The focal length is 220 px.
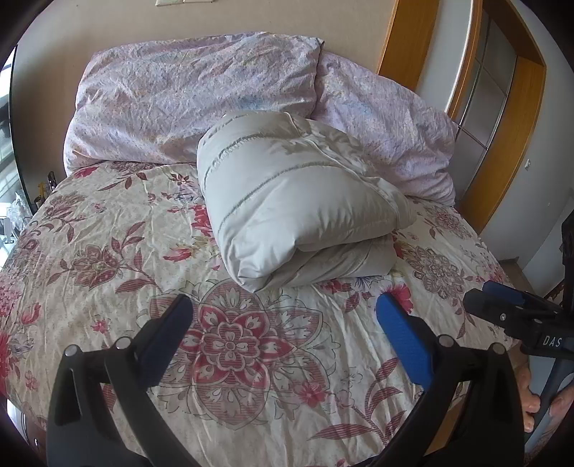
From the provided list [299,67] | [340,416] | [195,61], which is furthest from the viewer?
[299,67]

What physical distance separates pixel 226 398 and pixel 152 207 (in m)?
0.291

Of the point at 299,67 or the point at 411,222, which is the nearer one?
the point at 411,222

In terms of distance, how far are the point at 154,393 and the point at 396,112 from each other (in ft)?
2.307

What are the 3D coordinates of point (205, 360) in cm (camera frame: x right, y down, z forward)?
(-7.4, 11.6, 16.9)

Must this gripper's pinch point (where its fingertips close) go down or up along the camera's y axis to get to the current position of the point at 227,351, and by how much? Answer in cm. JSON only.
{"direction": "down", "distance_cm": 7.6}

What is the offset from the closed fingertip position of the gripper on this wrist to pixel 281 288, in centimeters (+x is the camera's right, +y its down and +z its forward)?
(-0.5, 2.9, 12.3)

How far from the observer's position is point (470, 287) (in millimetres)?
325

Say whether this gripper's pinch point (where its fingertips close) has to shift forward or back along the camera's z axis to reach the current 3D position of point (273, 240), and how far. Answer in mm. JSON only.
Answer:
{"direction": "forward", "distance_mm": 65}

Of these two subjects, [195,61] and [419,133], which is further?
[419,133]

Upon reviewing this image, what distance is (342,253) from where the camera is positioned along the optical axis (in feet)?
0.839

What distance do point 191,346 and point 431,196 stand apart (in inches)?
28.15

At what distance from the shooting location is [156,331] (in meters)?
0.073

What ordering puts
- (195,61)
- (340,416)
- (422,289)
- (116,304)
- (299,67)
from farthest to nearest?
(299,67), (195,61), (422,289), (116,304), (340,416)

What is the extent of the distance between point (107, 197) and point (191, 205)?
0.570 feet

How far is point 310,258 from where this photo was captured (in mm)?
239

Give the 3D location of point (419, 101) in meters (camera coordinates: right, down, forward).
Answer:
(0.403, -0.400, 0.485)

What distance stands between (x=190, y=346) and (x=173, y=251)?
12.8cm

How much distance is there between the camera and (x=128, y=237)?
0.249m

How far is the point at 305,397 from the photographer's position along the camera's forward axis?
0.160m

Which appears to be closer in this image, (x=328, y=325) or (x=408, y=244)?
(x=328, y=325)

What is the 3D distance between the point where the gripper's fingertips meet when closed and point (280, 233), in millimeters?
74

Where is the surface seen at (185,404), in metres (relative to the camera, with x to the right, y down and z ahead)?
(-0.086, 0.145, 0.131)

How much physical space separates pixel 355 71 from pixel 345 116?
0.150 m

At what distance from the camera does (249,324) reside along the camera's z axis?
0.209 meters

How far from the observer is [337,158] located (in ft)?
1.016

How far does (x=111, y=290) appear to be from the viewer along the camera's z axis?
0.614 feet
